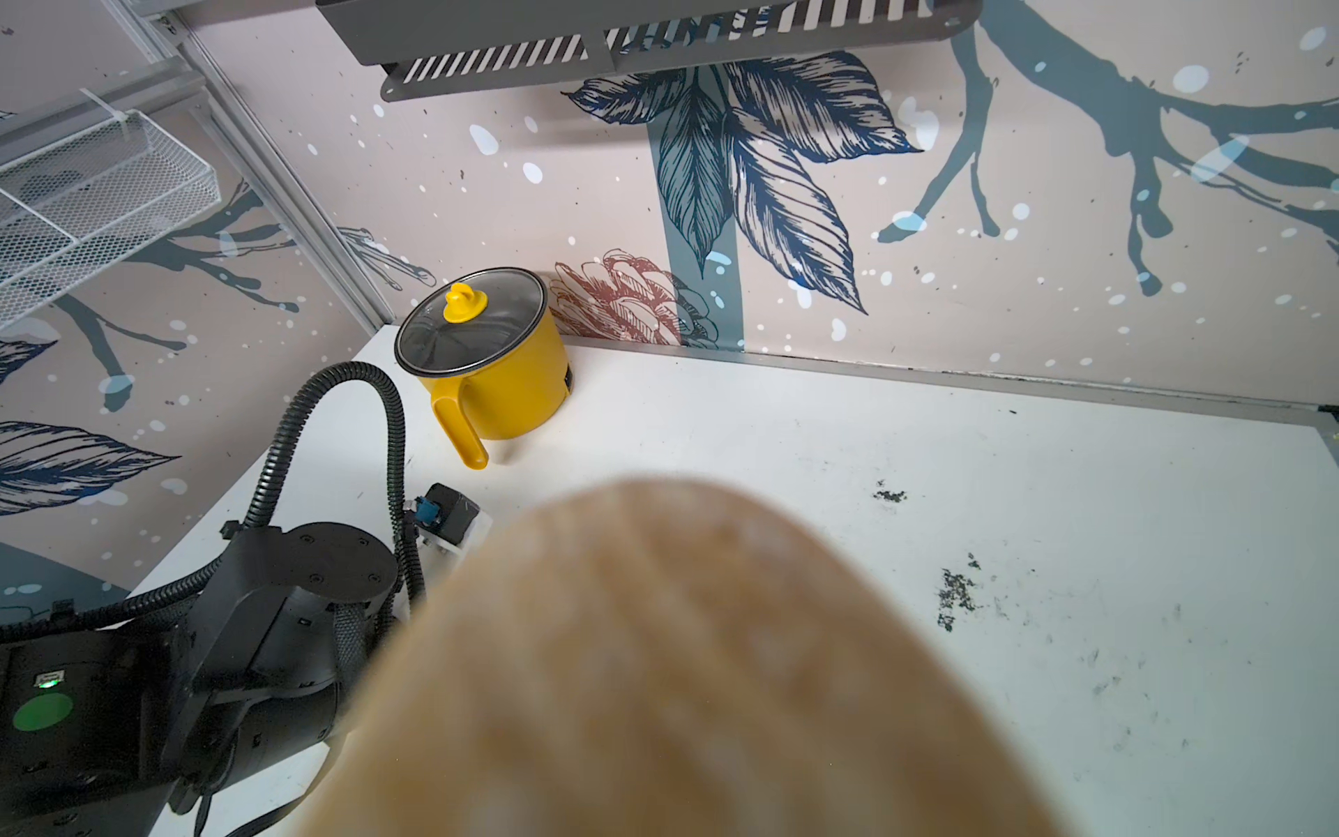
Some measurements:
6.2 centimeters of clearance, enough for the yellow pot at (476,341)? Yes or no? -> no
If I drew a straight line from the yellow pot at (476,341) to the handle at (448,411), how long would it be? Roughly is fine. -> 7 centimeters
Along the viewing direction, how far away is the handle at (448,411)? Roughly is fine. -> 46 centimeters
